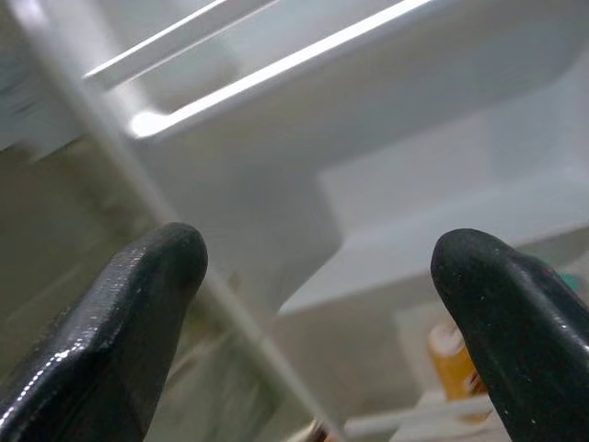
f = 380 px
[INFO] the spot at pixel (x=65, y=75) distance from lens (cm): 23
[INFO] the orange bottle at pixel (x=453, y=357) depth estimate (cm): 43
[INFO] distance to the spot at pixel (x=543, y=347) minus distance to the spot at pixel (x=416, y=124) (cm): -26
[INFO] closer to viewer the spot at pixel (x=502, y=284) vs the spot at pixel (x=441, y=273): spot at pixel (x=502, y=284)
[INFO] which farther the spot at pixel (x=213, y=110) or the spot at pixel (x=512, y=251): spot at pixel (x=213, y=110)
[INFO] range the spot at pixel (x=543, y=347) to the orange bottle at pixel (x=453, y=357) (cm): 42
